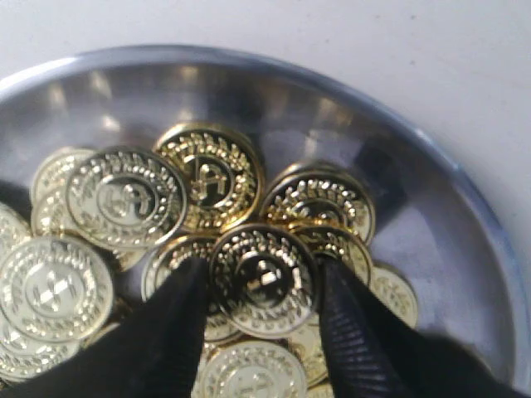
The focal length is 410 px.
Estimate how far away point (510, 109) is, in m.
0.11
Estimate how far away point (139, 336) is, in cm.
7.6
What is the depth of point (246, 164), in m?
0.11
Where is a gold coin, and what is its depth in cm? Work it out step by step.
Location: (216, 157)
Endpoints: (193, 122), (235, 226)
Apparent span = sqrt((235 - 193)**2 + (226 - 122)**2) = 112 px
Real span ~ 3.2 cm
Distance = focal length * real span / apparent span = 410 * 3.2 / 112 = 11.7 cm
